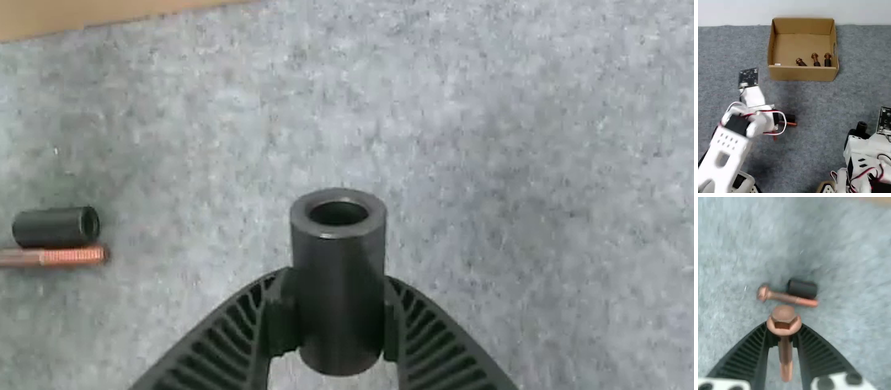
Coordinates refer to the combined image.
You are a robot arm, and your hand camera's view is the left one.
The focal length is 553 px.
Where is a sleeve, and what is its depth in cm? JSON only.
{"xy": [337, 252], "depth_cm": 11.2}
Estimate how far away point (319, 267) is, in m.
0.115
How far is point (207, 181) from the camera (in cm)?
28.7
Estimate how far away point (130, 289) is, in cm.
27.0
